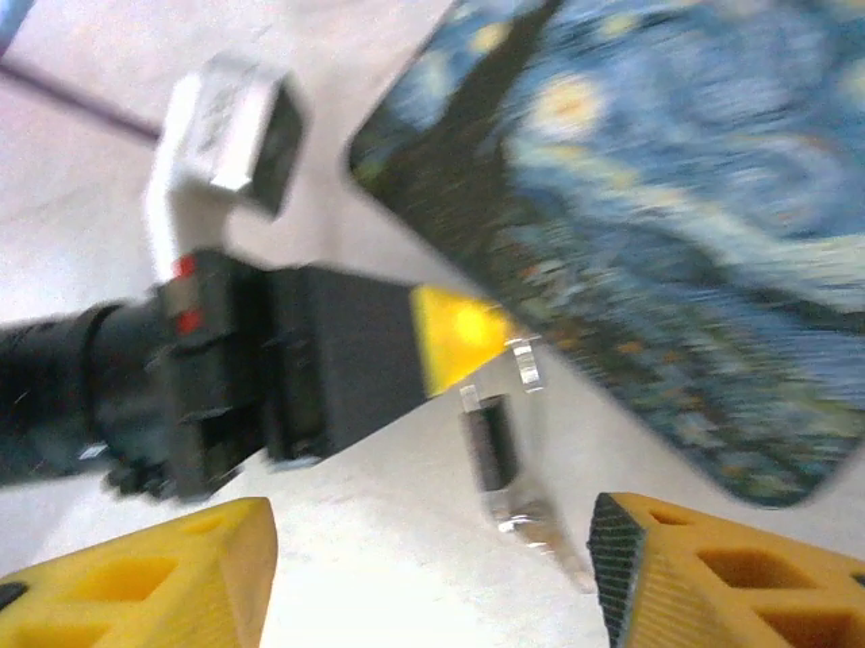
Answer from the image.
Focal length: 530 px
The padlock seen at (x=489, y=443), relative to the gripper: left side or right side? Right
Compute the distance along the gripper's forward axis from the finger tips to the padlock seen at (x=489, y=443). Approximately 7.8cm
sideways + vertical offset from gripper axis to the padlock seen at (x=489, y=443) Right: 2.0cm, then down: 4.5cm
